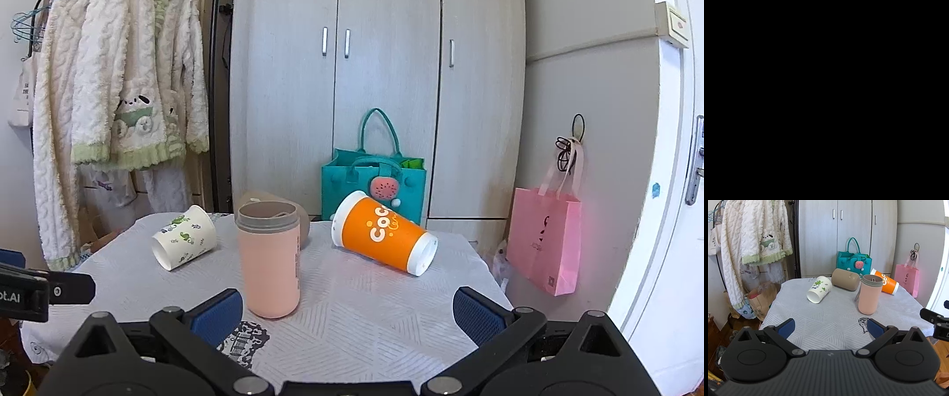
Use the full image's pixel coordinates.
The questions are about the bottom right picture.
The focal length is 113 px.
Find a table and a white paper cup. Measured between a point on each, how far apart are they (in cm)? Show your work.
Table: at (813, 320), depth ≈ 31.0 cm
White paper cup: at (819, 291), depth ≈ 36.6 cm
Gap in the image plane ≈ 8.3 cm
Depth gap = 36.6 - 31.0 = 5.6 cm
Distance = sqrt(gap in the image plane^2 + depth gap^2) = sqrt(8.3^2 + 5.6^2) = 10.0 cm
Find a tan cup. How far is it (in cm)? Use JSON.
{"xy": [846, 281], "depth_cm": 44.3}
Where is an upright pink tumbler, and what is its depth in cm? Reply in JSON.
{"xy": [869, 294], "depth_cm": 29.8}
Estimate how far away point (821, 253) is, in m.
1.007
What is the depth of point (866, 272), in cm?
95.5
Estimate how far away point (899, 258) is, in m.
1.074
